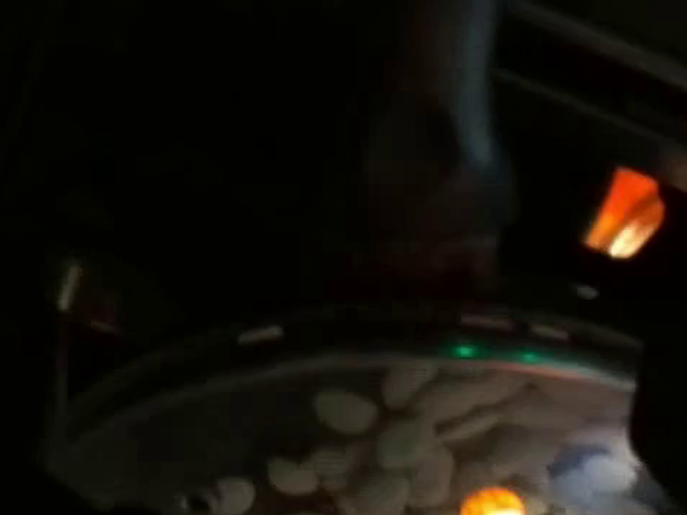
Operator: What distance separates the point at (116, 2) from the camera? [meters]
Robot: 0.216 meters
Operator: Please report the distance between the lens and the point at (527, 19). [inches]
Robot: 9.0 inches
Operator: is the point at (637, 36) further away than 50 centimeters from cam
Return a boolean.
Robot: False
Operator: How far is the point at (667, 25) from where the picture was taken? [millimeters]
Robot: 233 millimeters
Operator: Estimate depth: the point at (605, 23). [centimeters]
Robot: 23.1 centimeters
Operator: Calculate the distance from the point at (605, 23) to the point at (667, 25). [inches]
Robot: 0.5 inches
